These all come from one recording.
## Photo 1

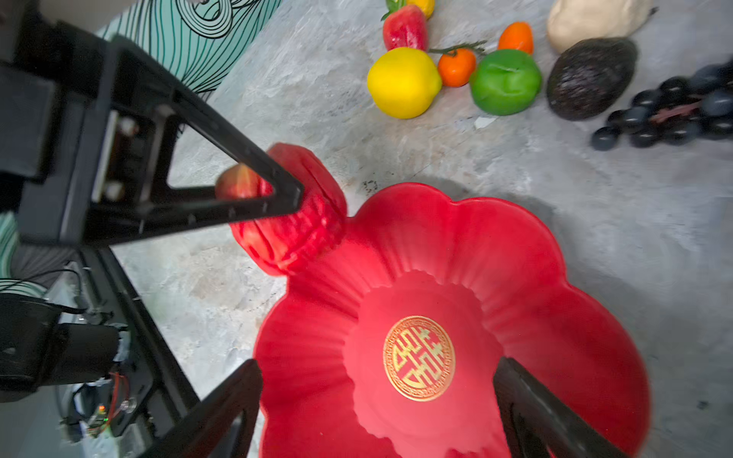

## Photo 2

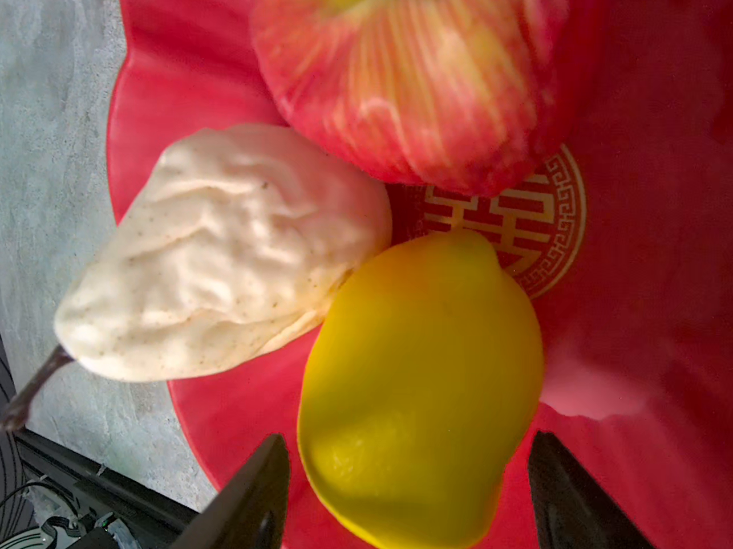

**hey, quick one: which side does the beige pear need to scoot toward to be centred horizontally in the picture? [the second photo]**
Right.

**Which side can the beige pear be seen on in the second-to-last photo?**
Right.

